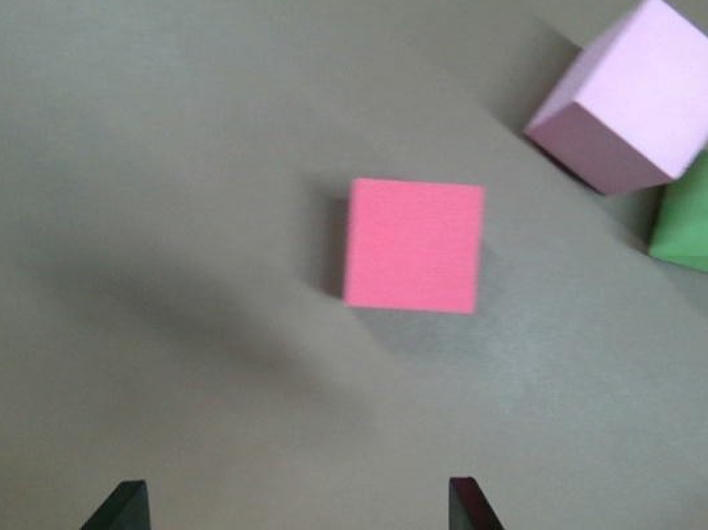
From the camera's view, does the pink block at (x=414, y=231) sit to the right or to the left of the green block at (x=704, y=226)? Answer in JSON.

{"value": "left"}

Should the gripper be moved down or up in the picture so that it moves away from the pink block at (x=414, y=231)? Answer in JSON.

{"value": "down"}

